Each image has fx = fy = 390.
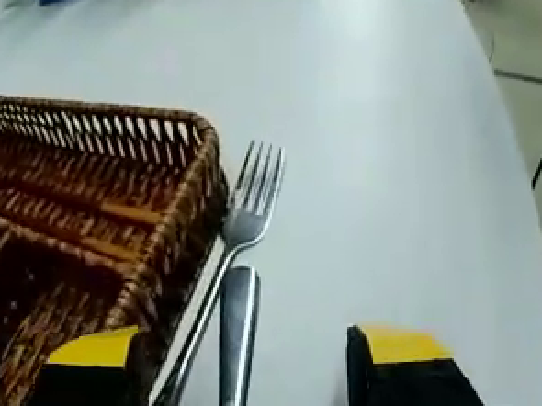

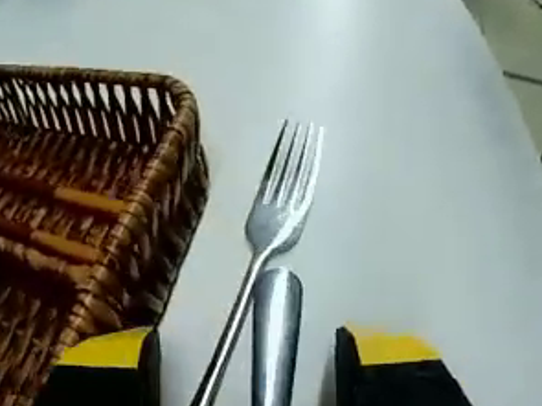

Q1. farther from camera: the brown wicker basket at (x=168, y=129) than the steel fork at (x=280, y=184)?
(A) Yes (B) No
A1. B

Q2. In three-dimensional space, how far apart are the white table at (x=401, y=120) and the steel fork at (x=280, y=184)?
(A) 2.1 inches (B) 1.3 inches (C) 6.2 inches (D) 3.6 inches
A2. D

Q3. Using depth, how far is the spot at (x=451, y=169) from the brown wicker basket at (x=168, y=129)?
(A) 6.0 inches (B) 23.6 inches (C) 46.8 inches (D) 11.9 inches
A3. A

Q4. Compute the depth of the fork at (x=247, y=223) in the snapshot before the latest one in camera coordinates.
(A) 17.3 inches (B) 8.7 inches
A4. B

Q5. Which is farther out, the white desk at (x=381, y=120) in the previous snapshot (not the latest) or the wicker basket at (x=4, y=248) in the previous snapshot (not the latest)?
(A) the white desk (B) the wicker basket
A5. A

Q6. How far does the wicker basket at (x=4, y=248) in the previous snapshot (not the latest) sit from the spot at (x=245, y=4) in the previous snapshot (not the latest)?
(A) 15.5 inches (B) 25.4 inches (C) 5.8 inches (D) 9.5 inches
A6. A

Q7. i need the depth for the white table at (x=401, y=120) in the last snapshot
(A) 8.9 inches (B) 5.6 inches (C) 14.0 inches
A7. A

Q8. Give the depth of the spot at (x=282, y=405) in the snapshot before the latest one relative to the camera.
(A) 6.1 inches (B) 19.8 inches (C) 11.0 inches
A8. A

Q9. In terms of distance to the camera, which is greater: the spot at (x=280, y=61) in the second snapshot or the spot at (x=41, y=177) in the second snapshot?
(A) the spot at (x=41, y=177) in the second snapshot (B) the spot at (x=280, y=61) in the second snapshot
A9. B

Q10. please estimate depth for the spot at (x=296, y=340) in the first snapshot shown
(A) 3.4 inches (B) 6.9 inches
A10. B

